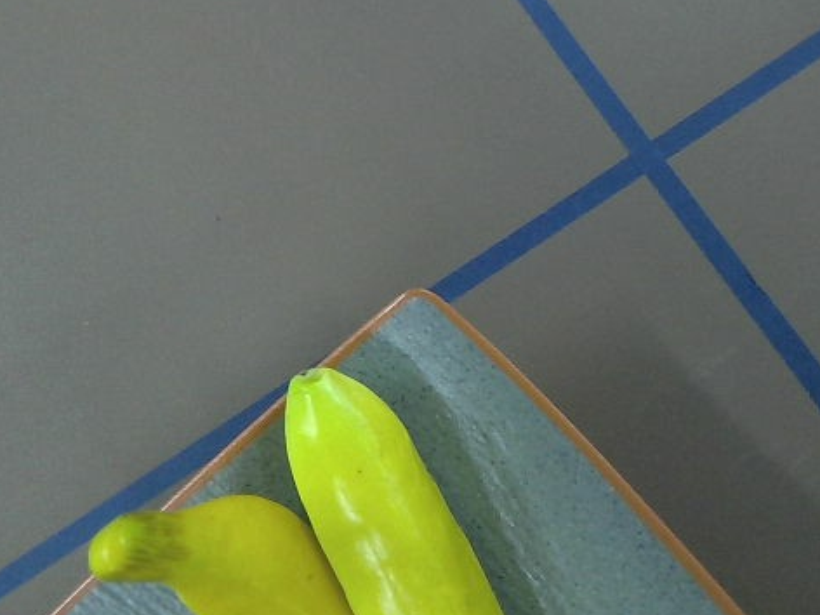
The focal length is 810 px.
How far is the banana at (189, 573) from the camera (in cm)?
21.9
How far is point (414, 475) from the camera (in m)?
0.24
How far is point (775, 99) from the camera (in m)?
0.33
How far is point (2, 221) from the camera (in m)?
0.36
